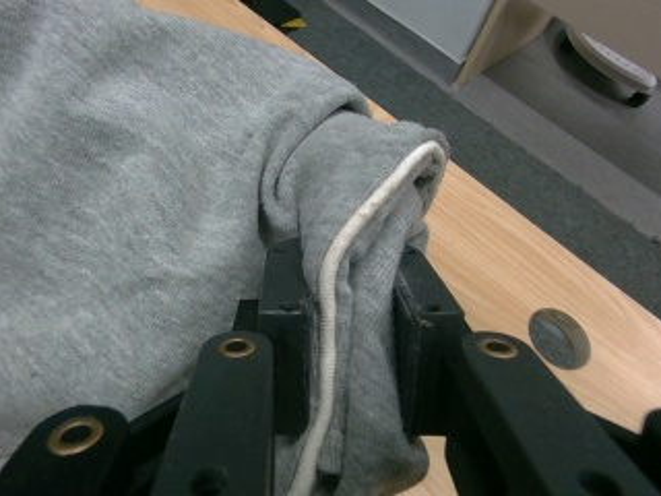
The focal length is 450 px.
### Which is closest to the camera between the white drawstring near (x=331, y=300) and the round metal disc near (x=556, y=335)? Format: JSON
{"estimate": "white drawstring"}

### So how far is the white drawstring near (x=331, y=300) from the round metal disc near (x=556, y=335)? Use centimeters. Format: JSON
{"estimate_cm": 33}

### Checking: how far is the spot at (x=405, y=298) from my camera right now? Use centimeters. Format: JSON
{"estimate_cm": 8}

